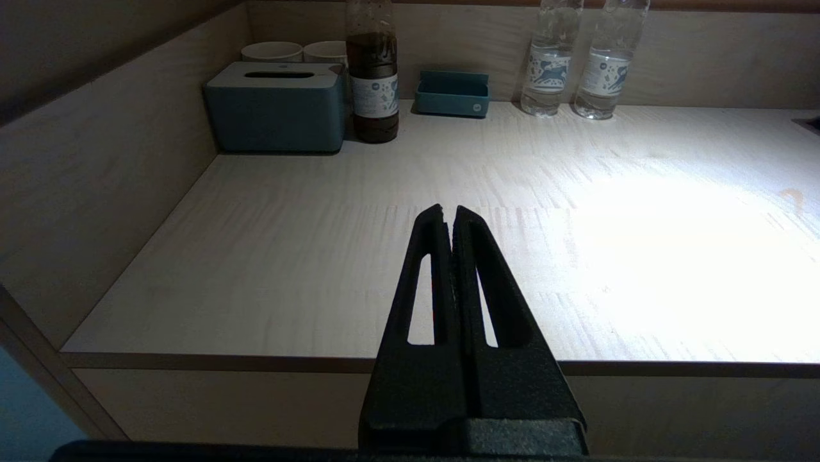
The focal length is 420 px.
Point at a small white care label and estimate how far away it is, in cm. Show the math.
Location: (374, 92)
Endpoints: (353, 97), (397, 95)
Apparent span = sqrt((397 - 353)**2 + (97 - 95)**2) = 44 px
Real span ~ 5.9 cm
Depth = focal length * real span / apparent span = 420 * 5.9 / 44 = 56.3 cm
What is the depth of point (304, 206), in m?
0.47
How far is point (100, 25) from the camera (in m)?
0.36
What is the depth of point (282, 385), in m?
0.33
